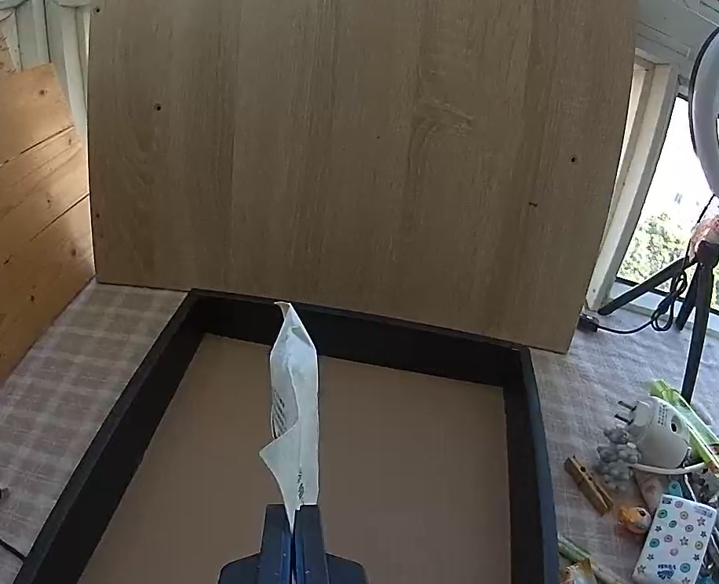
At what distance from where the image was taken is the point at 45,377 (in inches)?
15.05

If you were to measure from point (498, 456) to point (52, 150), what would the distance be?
563 millimetres

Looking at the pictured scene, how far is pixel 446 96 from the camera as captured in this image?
423 millimetres

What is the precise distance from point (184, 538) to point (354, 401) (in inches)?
7.28

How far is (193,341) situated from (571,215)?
1.276ft

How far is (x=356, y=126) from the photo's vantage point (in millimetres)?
440

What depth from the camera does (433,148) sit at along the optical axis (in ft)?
1.45

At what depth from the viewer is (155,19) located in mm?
407

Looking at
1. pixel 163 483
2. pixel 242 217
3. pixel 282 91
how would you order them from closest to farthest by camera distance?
pixel 163 483 → pixel 282 91 → pixel 242 217

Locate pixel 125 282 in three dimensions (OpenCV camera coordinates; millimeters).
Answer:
(-269, -20, 516)

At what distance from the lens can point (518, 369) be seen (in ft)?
1.34

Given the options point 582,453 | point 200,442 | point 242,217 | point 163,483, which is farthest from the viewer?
point 242,217

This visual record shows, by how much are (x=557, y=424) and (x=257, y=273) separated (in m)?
0.34

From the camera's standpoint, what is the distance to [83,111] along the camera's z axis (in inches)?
20.32

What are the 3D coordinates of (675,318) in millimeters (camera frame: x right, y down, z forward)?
(470, 12, 605)

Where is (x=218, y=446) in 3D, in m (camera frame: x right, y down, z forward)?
(-0.109, 0.118, 0.347)

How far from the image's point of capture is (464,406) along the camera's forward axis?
417mm

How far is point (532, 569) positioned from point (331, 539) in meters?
0.14

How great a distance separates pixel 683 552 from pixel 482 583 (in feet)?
0.54

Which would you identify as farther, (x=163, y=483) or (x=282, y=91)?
(x=282, y=91)

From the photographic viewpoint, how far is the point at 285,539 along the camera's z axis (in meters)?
0.10

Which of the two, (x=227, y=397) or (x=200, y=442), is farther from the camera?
(x=227, y=397)

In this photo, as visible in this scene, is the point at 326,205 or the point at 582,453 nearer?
the point at 582,453
